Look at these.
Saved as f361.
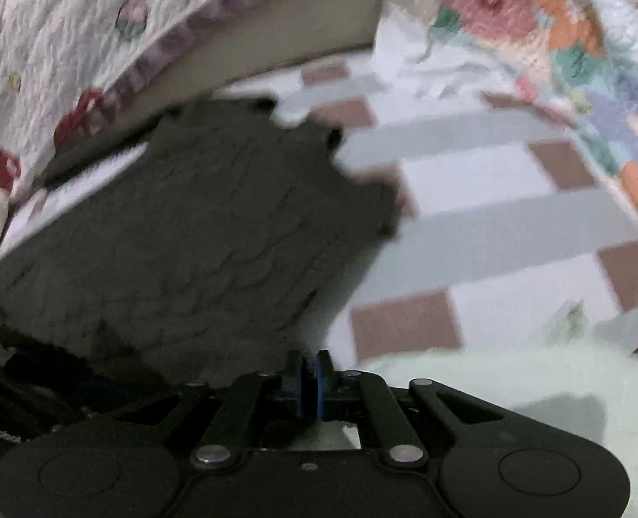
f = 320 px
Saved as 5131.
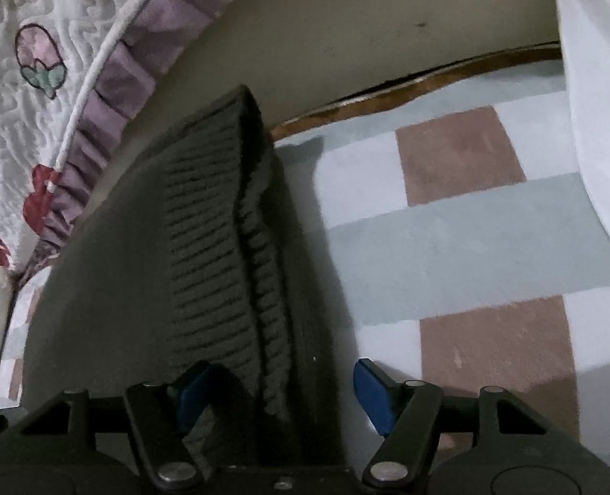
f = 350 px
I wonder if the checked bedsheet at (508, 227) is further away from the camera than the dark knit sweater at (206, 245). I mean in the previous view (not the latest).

No.

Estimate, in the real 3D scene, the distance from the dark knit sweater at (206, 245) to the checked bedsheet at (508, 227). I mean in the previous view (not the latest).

9.8in.

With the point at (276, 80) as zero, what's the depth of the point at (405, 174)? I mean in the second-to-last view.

-6.6in.

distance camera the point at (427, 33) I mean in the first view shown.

14.8in.

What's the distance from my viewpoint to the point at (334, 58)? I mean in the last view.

9.0in.

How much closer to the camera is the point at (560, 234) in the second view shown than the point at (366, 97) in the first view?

8.7in.

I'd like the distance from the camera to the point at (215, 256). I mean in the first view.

10.3in.

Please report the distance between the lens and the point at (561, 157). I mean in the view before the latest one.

9.8in.

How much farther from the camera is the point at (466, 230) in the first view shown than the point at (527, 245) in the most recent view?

3.4in.

